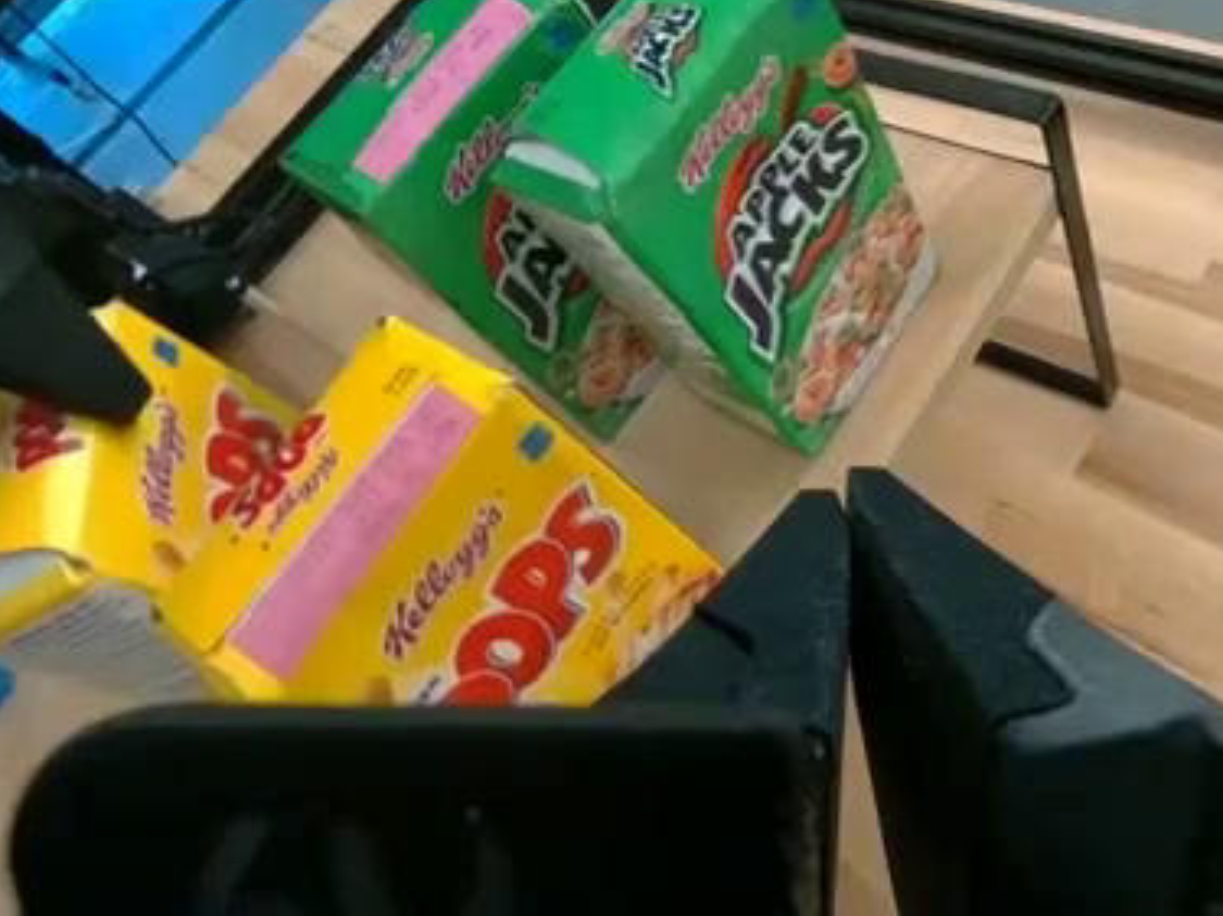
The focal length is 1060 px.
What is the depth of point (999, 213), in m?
0.321
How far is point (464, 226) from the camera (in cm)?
25.9
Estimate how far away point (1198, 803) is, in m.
0.037
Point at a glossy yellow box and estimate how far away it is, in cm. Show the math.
Location: (92, 497)
Opposite edges: (65, 670), (162, 332)
Apparent size = sqrt((162 - 65)**2 + (670 - 332)**2) = 352 px
Real size ~ 7.9 cm
Depth = focal length * real size / apparent size = 1060 * 7.9 / 352 = 23.8 cm
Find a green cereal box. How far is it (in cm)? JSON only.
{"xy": [702, 164], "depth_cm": 22.4}
